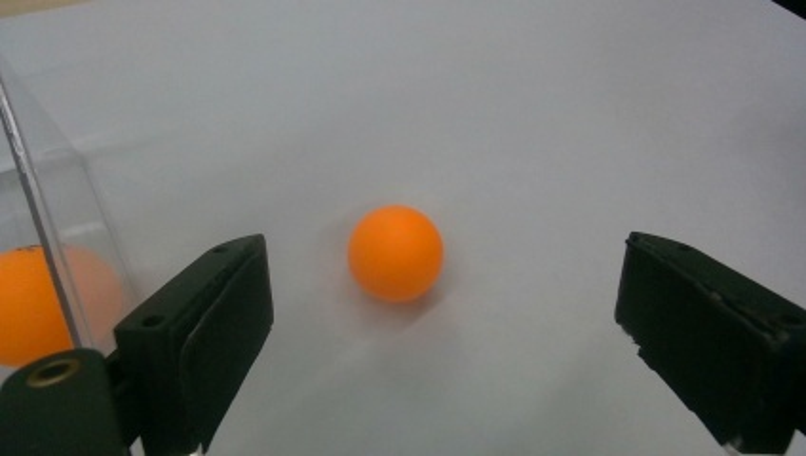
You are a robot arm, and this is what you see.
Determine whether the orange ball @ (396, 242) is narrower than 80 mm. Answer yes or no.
Yes
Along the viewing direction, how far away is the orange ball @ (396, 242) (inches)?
6.3 in from the camera.
